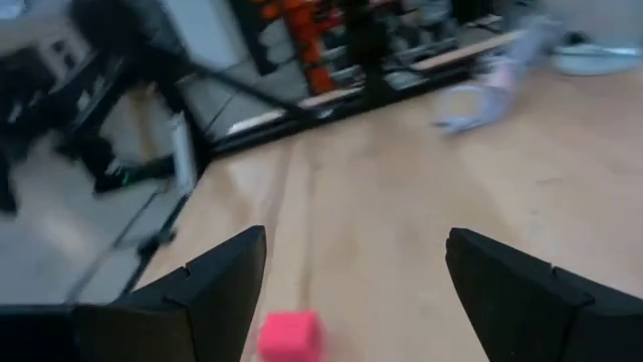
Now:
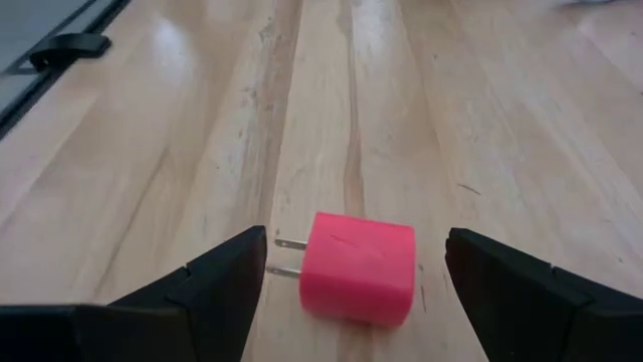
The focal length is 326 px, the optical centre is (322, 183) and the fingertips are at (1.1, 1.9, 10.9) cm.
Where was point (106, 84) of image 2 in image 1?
[175, 258]
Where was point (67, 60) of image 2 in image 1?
[154, 248]
